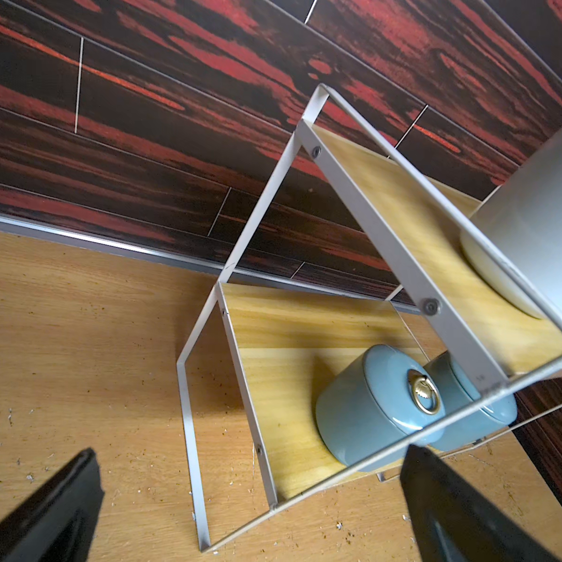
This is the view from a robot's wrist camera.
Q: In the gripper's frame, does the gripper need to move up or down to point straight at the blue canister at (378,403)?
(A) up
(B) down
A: B
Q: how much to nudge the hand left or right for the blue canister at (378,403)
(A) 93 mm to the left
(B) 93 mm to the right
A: B
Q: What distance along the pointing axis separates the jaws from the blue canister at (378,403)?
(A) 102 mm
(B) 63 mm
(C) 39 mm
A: A
